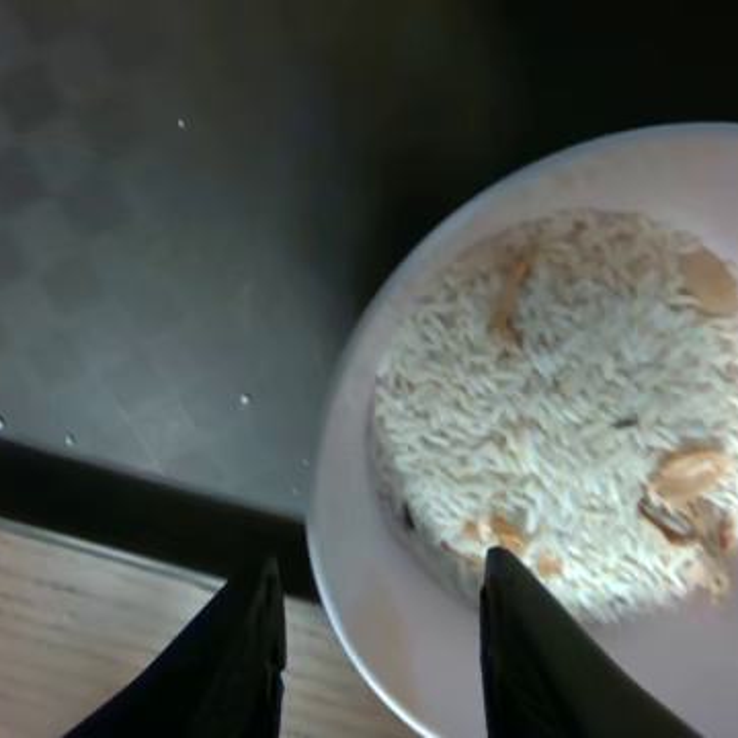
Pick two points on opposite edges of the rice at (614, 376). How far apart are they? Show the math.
Physical span ≈ 9.0 cm
Edges: (448, 582), (711, 256)
Span in the image = √((711 − 448)² + (582 − 256)²) = 419 px
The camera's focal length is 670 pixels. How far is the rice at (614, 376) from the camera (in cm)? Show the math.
Depth = focal length × physical span ÷ span in the image = 670 × 9.0 ÷ 419 = 14.4 cm
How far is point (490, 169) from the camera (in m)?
0.142
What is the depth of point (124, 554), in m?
0.148
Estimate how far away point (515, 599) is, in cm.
7.7
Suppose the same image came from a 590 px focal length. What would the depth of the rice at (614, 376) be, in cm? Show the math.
Depth = focal length × physical span ÷ span in the image = 590 × 9.0 ÷ 419 = 12.7 cm
